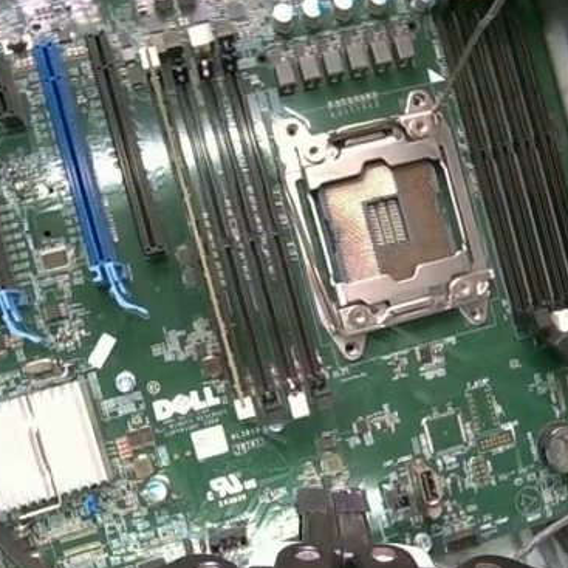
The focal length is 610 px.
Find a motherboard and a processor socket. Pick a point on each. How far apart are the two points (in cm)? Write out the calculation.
Motherboard: at (225, 254), depth ≈ 24.6 cm
Processor socket: at (376, 189), depth ≈ 25.5 cm
Gap across the image ≈ 6.8 cm
Depth gap = 25.5 - 24.6 = 0.9 cm
Distance = √(gap across the image² + depth gap²) = √(6.8² + 0.9²) = 6.9 cm
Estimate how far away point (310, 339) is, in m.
0.249
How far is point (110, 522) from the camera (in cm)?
24.4
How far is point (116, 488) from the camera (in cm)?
24.5
